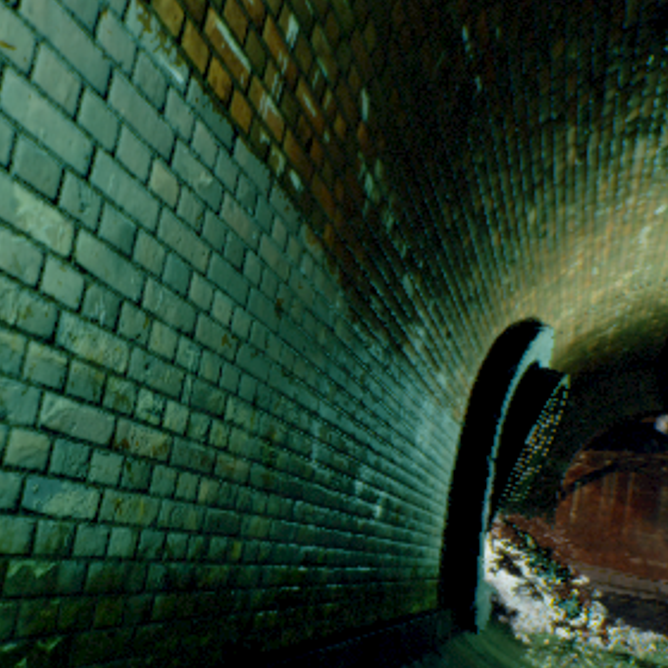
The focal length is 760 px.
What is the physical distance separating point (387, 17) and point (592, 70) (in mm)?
2469

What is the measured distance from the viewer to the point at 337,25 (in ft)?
9.67

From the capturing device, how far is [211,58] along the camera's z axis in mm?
2154

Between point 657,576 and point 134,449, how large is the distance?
92.5 ft

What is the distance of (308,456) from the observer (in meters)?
3.31

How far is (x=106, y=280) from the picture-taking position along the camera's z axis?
176cm

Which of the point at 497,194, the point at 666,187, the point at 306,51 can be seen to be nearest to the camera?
the point at 306,51

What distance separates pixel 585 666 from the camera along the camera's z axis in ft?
33.5

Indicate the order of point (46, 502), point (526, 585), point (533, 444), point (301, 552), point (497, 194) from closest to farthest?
1. point (46, 502)
2. point (301, 552)
3. point (497, 194)
4. point (533, 444)
5. point (526, 585)

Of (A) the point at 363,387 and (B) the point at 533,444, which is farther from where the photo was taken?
(B) the point at 533,444

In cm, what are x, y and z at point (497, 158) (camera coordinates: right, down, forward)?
(95, -105, 532)

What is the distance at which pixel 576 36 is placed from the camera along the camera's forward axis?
4.97 metres

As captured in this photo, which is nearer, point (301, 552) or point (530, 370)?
point (301, 552)

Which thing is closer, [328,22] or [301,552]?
[328,22]

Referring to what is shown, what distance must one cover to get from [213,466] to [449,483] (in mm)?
5027

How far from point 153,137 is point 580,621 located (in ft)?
85.3

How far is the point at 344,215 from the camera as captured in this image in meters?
3.38

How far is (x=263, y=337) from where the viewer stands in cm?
271

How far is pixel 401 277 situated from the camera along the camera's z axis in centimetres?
443

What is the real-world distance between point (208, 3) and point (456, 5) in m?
2.01

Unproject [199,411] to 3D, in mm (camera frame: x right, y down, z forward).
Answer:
(-412, 238, 2277)

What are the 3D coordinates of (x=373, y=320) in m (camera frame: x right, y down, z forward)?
(0.17, -0.04, 4.03)

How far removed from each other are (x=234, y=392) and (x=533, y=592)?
40.9 feet
